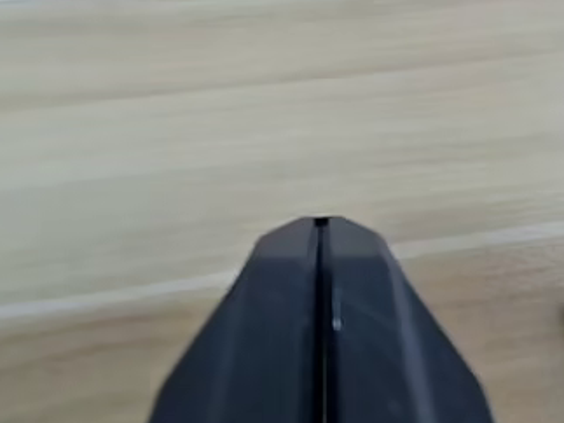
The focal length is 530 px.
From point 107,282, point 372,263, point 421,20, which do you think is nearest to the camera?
point 372,263

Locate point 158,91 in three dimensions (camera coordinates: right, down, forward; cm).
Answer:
(-3.5, -3.4, 14.7)

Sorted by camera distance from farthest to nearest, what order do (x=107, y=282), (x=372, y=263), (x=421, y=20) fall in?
(x=421, y=20)
(x=107, y=282)
(x=372, y=263)

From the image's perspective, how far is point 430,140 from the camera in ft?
0.457

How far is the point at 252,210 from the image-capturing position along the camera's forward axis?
0.126m

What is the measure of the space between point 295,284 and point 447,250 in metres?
0.061

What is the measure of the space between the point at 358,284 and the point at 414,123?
0.082m

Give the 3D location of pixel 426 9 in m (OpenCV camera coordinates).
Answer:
(0.047, -0.065, 0.170)

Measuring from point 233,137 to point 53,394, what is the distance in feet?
0.238

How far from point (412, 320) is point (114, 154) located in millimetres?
94

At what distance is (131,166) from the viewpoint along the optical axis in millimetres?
132

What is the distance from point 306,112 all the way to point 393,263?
0.074 m

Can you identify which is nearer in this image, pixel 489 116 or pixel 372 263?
pixel 372 263

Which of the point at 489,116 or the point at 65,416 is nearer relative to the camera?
the point at 65,416

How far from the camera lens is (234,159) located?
13.4 cm

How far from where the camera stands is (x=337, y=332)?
0.212 ft

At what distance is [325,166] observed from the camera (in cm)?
13.3

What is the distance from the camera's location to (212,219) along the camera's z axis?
4.85 inches

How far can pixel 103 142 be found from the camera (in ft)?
0.447

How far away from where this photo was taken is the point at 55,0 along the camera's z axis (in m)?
0.168

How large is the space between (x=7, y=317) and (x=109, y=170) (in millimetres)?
41

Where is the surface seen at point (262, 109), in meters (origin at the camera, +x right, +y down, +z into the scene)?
(-0.005, -0.028, 0.144)
